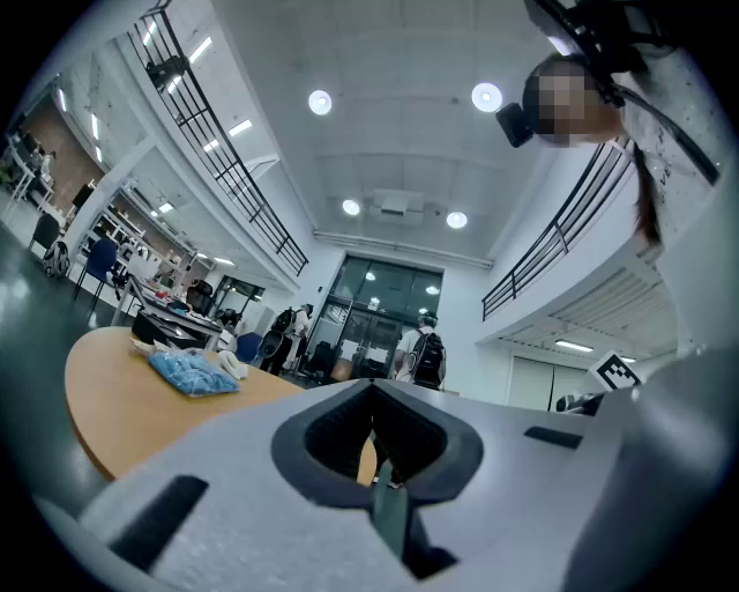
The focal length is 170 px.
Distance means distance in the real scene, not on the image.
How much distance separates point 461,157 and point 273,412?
4495mm

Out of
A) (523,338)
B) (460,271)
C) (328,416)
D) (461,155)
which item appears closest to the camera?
(328,416)

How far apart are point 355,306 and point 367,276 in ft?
3.494

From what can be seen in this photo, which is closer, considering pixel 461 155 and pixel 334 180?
pixel 461 155

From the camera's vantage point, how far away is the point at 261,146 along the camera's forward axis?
3144mm

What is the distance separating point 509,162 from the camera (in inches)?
95.53

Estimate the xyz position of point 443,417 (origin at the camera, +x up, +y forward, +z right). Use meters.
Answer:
(-0.051, 0.060, 0.030)

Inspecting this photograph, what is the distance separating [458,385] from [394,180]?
5.335 meters

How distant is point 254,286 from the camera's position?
205.46 inches

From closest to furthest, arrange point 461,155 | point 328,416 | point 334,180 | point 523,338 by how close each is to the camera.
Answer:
point 328,416 → point 461,155 → point 523,338 → point 334,180

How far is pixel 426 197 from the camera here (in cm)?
395.8

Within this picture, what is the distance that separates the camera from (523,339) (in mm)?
3536

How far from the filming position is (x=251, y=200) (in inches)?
129.72

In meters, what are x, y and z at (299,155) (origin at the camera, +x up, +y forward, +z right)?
(3.543, 3.553, -1.788)

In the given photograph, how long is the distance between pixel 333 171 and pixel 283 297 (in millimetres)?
3961

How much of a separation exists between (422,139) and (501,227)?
2.955m

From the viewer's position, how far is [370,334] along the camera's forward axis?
15.814 ft

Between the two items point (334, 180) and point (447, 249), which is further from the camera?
point (447, 249)

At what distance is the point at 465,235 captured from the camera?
446.9 centimetres

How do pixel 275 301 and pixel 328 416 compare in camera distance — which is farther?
pixel 275 301

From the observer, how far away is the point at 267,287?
5249 mm

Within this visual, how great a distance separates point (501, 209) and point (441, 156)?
1935 mm

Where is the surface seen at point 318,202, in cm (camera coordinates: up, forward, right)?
(287.0, 494.7, -161.9)
